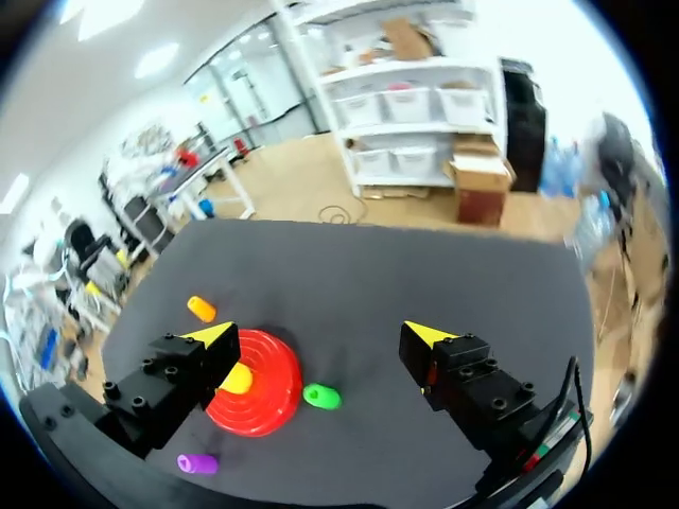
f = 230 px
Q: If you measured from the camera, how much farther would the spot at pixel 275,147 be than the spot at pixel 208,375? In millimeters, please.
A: 3463 mm.
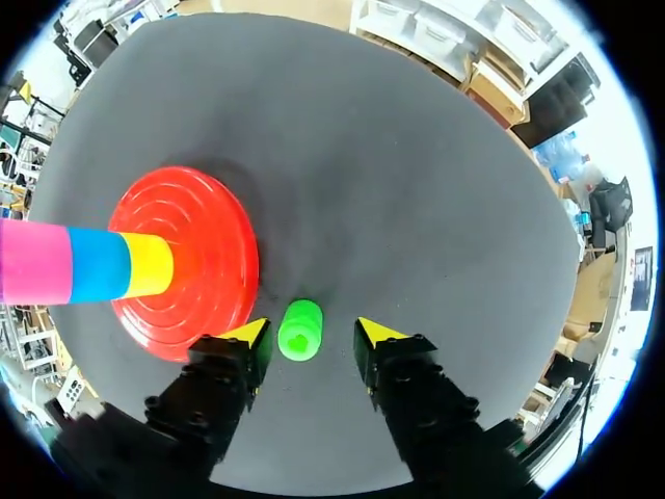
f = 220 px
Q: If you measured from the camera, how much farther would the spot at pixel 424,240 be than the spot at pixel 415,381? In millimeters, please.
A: 104 mm.
